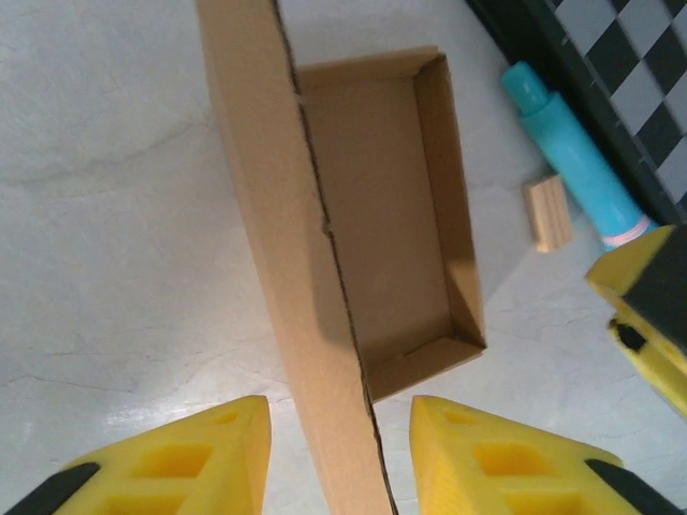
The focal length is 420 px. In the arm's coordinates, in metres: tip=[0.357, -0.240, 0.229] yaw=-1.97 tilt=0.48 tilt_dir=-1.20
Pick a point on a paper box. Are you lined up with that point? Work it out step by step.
Paper box: at (376, 215)
Where the gripper would land: (231, 274)
Offset right in the picture: about 0.104 m
Offset up in the picture: about 0.039 m
Picture right, in the arm's axes = (cos(yaw), sin(yaw)) = (cos(-1.97), sin(-1.97)) = (-0.389, -0.921)
Picture up, in the arm's axes = (-sin(yaw), cos(yaw)) = (0.921, -0.389)
Move = offset right * picture right + offset up * picture up = 0.104 * (-0.389, -0.921) + 0.039 * (0.921, -0.389) = (-0.005, -0.111) m
New position = tip + move = (0.357, -0.240) + (-0.005, -0.111) = (0.352, -0.351) m
Length of the move = sqrt((-0.005)^2 + (-0.111)^2) = 0.111 m
Lined up (within 0.02 m)? 0.111 >= 0.02, so no
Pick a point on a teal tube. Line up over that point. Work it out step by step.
Teal tube: at (569, 149)
Where the gripper would land: (231, 274)
Offset right in the picture: about 0.253 m
Offset up in the picture: about 0.087 m
Picture right, in the arm's axes = (cos(yaw), sin(yaw)) = (cos(-1.97), sin(-1.97)) = (-0.389, -0.921)
Picture up, in the arm's axes = (-sin(yaw), cos(yaw)) = (0.921, -0.389)
Move = offset right * picture right + offset up * picture up = 0.253 * (-0.389, -0.921) + 0.087 * (0.921, -0.389) = (-0.018, -0.267) m
New position = tip + move = (0.357, -0.240) + (-0.018, -0.267) = (0.339, -0.507) m
Length of the move = sqrt((-0.018)^2 + (-0.267)^2) = 0.268 m
Lined up already (within 0.02 m)? 0.268 >= 0.02, so no
